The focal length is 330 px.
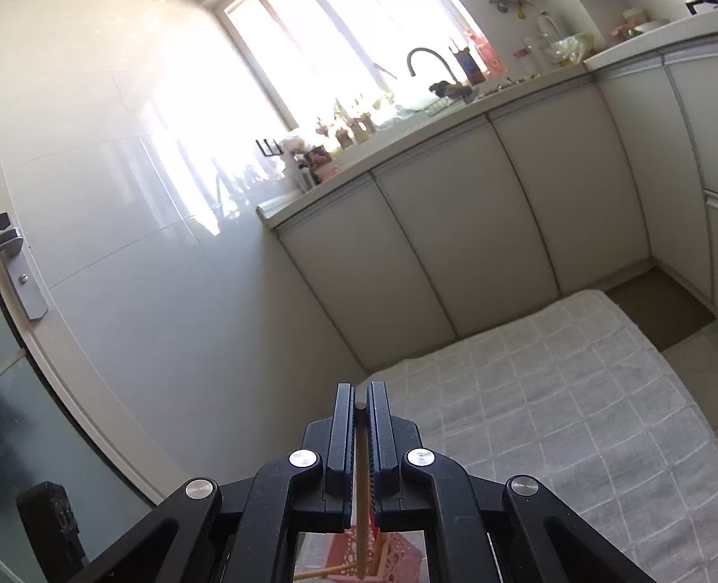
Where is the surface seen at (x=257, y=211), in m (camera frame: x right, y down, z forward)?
(-0.347, -0.307, 1.059)

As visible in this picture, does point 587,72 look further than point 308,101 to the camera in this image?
No

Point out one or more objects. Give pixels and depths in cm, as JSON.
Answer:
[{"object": "basket", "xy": [395, 554], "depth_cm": 28.0}]

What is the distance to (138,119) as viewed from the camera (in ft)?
2.206

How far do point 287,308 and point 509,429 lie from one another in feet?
2.513

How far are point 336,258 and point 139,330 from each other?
2.188ft

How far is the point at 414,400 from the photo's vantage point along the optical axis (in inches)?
24.09

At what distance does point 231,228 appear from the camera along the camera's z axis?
92.4 cm

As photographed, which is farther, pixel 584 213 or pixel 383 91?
pixel 383 91

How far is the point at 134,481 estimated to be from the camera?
34.1 centimetres

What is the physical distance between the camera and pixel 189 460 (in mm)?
567

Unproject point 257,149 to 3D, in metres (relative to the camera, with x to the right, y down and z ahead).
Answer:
(-0.406, -0.606, 1.180)

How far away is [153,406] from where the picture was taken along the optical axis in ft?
1.804

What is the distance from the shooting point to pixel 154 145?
71.4 cm

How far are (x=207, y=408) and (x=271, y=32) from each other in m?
1.755

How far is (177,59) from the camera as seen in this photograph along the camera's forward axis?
2.846 feet

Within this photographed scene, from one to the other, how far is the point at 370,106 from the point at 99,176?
119.3 centimetres

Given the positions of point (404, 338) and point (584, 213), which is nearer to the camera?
point (584, 213)
